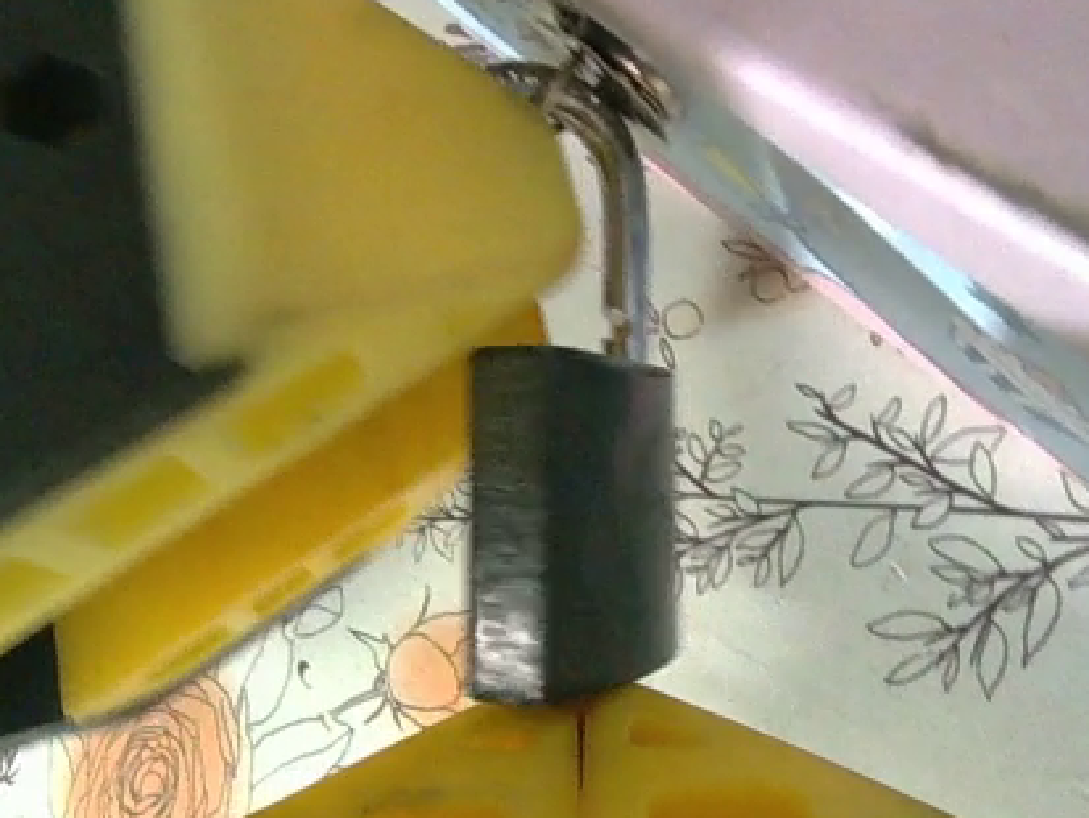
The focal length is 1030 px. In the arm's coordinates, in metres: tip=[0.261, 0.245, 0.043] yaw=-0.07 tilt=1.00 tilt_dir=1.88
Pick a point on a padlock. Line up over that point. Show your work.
Padlock: pixel (573, 426)
Going straight down, the gripper lands at: (579, 737)
Error right in the picture ~ 0.010 m
Error up in the picture ~ 0.023 m
Picture right, in the arm's axes = (cos(yaw), sin(yaw)) = (cos(-0.07), sin(-0.07)) = (0.998, -0.070)
Picture up, in the arm's axes = (-sin(yaw), cos(yaw)) = (0.070, 0.998)
Move = error right * picture right + error up * picture up = 0.010 * (0.998, -0.070) + 0.023 * (0.070, 0.998) = (0.012, 0.022) m
New position = tip + move = (0.261, 0.245) + (0.012, 0.022) = (0.273, 0.267) m
Length of the move = sqrt(0.012**2 + 0.022**2) = 0.025 m
Lined up to begin with (within 0.02 m)? 0.025 >= 0.02, so no
